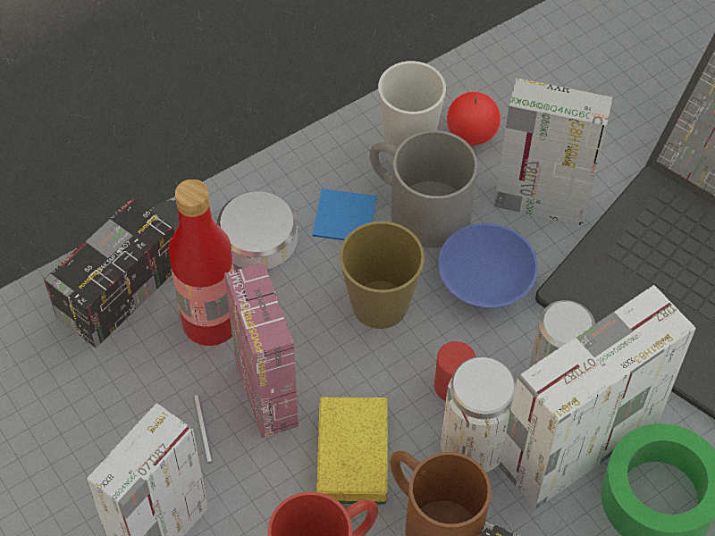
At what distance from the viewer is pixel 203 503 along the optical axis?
1426 mm

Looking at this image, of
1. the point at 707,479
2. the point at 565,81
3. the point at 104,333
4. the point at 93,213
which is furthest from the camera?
the point at 93,213

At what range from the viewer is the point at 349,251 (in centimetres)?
151.7

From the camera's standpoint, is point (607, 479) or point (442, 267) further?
point (442, 267)

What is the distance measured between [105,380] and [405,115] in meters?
0.41

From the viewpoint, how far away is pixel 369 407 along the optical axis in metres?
1.48

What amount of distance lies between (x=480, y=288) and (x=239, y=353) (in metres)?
0.28

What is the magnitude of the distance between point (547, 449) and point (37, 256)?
89.6cm

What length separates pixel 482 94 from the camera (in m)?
1.66

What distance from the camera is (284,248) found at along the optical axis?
1.57 metres

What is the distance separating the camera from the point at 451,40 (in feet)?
7.21

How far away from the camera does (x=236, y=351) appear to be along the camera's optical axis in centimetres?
149.2

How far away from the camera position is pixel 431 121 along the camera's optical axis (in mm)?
1585

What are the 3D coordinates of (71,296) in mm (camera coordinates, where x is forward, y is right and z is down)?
(1482, -283, 28)

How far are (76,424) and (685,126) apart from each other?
717 millimetres

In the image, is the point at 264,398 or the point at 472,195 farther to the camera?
the point at 472,195

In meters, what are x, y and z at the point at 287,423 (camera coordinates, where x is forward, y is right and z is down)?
(1.479, -0.069, 0.154)
